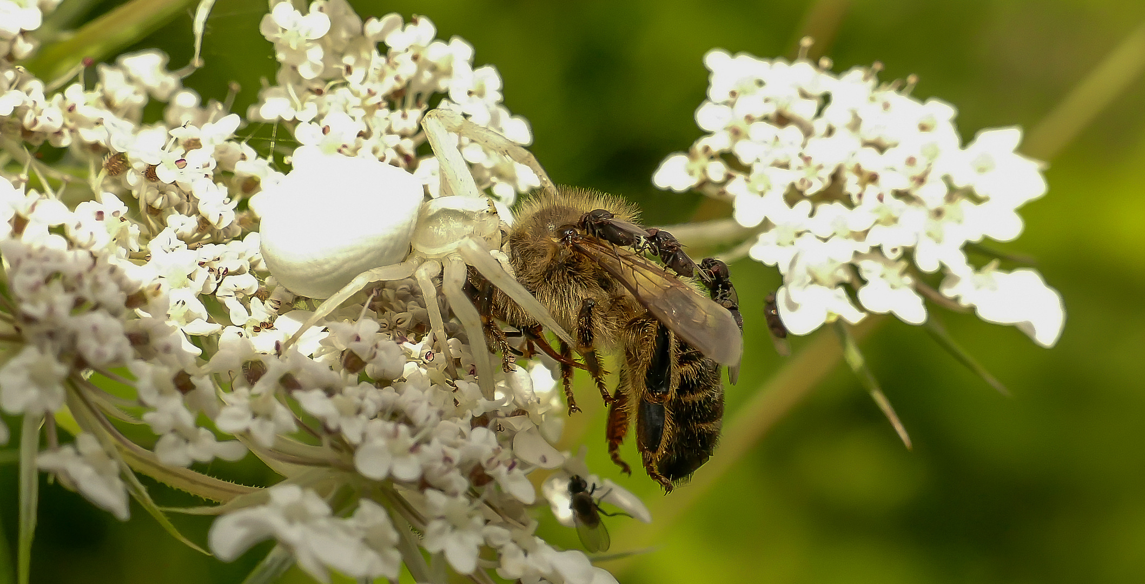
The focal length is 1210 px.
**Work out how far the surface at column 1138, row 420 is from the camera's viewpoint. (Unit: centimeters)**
6.7 cm

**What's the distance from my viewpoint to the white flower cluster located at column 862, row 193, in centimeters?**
5.3 cm

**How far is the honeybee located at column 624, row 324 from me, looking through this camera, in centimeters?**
4.5 cm

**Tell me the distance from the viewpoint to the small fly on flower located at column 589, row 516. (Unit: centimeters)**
4.7 cm

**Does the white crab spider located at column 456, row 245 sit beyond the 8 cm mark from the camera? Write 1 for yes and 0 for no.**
0

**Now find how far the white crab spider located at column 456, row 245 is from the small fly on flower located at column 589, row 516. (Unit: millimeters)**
12 mm

